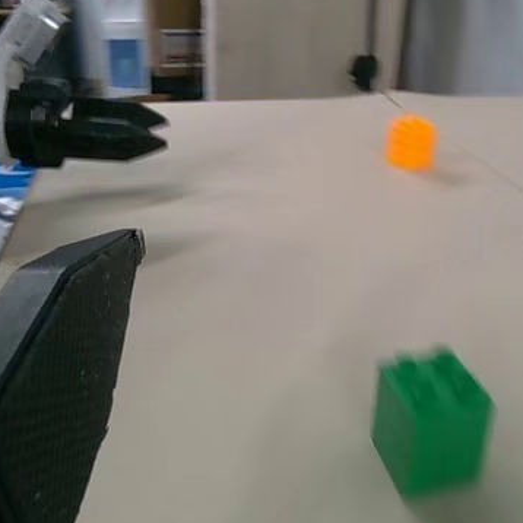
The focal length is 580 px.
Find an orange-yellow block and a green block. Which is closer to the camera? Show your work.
Orange-yellow block: pixel (409, 140), depth ~ 52.9 cm
Green block: pixel (434, 421), depth ~ 20.2 cm
Compare the depths: 20.2 < 52.9
Closer to the camera: green block
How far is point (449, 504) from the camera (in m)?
0.217
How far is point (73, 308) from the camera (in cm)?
7.4
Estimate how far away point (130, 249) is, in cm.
9.9
